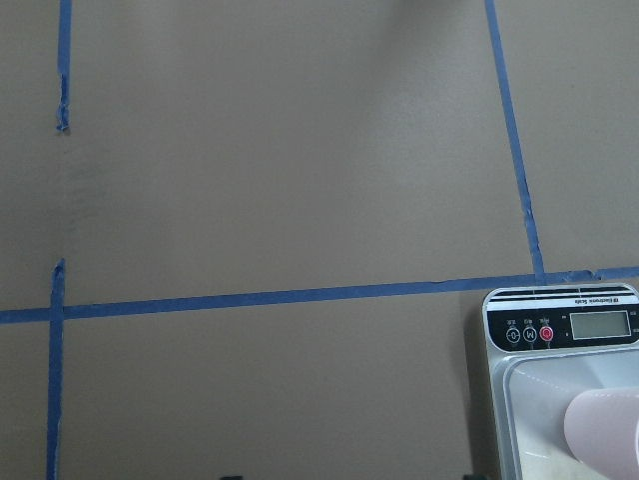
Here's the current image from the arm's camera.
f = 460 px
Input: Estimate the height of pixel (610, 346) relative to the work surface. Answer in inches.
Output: It's 0.8 inches up.
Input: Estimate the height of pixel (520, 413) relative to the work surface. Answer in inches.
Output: Its height is 1.4 inches.
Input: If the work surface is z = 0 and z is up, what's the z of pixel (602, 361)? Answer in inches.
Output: It's 1.4 inches up.
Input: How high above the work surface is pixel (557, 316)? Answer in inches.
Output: Its height is 0.8 inches.
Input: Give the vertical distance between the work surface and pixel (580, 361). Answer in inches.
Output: Its height is 1.4 inches.
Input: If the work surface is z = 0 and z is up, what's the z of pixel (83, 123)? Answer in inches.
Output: It's 0.0 inches up.
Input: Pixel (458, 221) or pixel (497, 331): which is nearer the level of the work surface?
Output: Pixel (458, 221) is lower.
